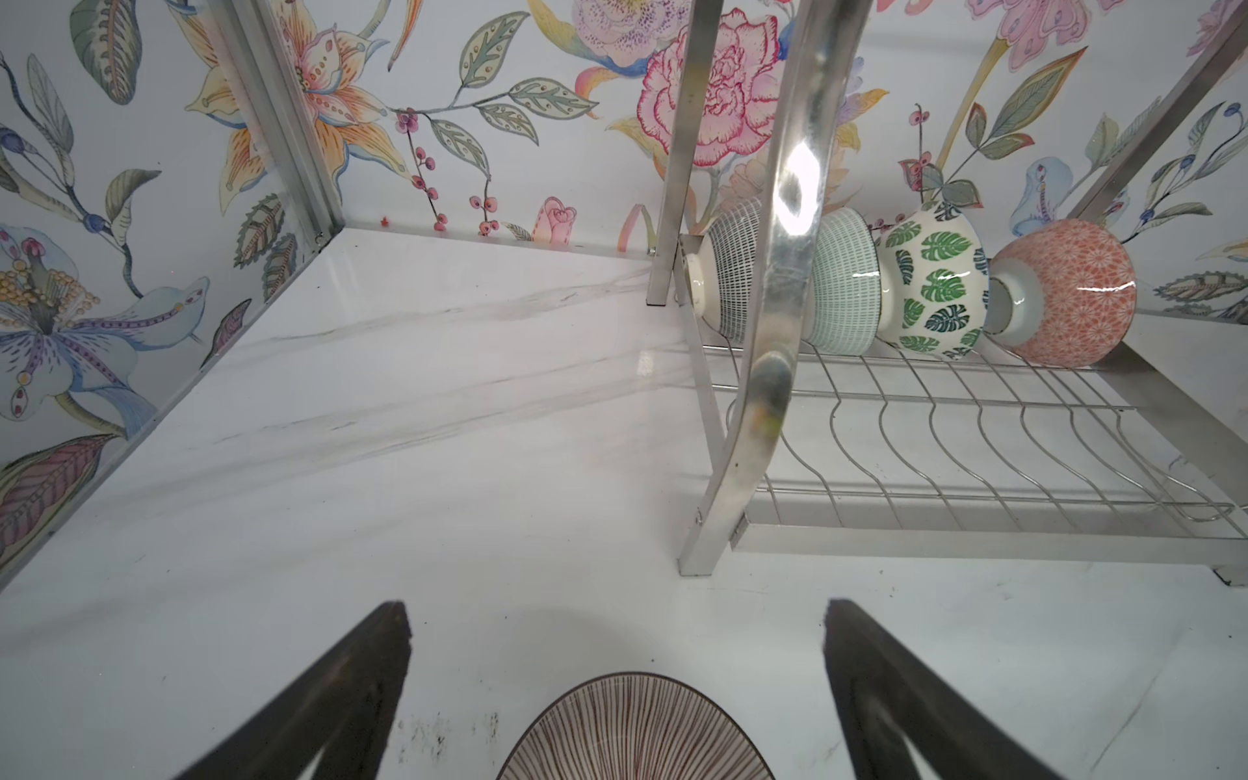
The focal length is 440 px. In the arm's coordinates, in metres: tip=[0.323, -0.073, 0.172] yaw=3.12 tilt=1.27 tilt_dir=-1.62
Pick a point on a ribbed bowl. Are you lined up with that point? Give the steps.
Ribbed bowl: at (637, 730)
Going straight down, the gripper lands at: (588, 745)
Offset right in the image ≈ 0.022 m
Offset up in the image ≈ 0.005 m
Image right, in the arm's axes = (cos(yaw), sin(yaw)) = (cos(3.12), sin(3.12)) = (-1.000, 0.022)
Image up, in the arm's axes = (-sin(yaw), cos(yaw)) = (-0.022, -1.000)
Move = offset right * image right + offset up * image up = 0.022 * (-1.000, 0.022) + 0.005 * (-0.022, -1.000) = (-0.022, -0.005) m
Target = tip + move = (0.323, -0.073) + (-0.022, -0.005) = (0.301, -0.078) m
Length of the move = sqrt((-0.022)^2 + (-0.005)^2) = 0.023 m
Lined up (within 0.02 m)? 0.023 >= 0.02, so no
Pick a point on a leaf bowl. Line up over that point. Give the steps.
Leaf bowl: at (935, 283)
Going straight down, the gripper lands at: (588, 745)
Offset right in the image ≈ 0.240 m
Offset up in the image ≈ 0.240 m
Image right, in the arm's axes = (cos(yaw), sin(yaw)) = (cos(3.12), sin(3.12)) = (-1.000, 0.022)
Image up, in the arm's axes = (-sin(yaw), cos(yaw)) = (-0.022, -1.000)
Move = offset right * image right + offset up * image up = 0.240 * (-1.000, 0.022) + 0.240 * (-0.022, -1.000) = (-0.245, -0.235) m
Target = tip + move = (0.323, -0.073) + (-0.245, -0.235) = (0.078, -0.308) m
Length of the move = sqrt((-0.245)^2 + (-0.235)^2) = 0.339 m
Lined up already (within 0.02 m)? 0.339 >= 0.02, so no
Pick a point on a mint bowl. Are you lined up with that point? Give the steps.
Mint bowl: at (844, 283)
Going straight down, the gripper lands at: (588, 745)
Offset right in the image ≈ 0.172 m
Offset up in the image ≈ 0.238 m
Image right, in the arm's axes = (cos(yaw), sin(yaw)) = (cos(3.12), sin(3.12)) = (-1.000, 0.022)
Image up, in the arm's axes = (-sin(yaw), cos(yaw)) = (-0.022, -1.000)
Move = offset right * image right + offset up * image up = 0.172 * (-1.000, 0.022) + 0.238 * (-0.022, -1.000) = (-0.177, -0.234) m
Target = tip + move = (0.323, -0.073) + (-0.177, -0.234) = (0.146, -0.307) m
Length of the move = sqrt((-0.177)^2 + (-0.234)^2) = 0.293 m
Lined up (within 0.02 m)? 0.293 >= 0.02, so no
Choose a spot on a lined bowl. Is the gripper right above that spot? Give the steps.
Lined bowl: at (733, 283)
Going straight down, the gripper lands at: (588, 745)
Offset right in the image ≈ 0.092 m
Offset up in the image ≈ 0.238 m
Image right, in the arm's axes = (cos(yaw), sin(yaw)) = (cos(3.12), sin(3.12)) = (-1.000, 0.022)
Image up, in the arm's axes = (-sin(yaw), cos(yaw)) = (-0.022, -1.000)
Move = offset right * image right + offset up * image up = 0.092 * (-1.000, 0.022) + 0.238 * (-0.022, -1.000) = (-0.097, -0.236) m
Target = tip + move = (0.323, -0.073) + (-0.097, -0.236) = (0.226, -0.309) m
Length of the move = sqrt((-0.097)^2 + (-0.236)^2) = 0.255 m
Lined up (within 0.02 m)? 0.255 >= 0.02, so no
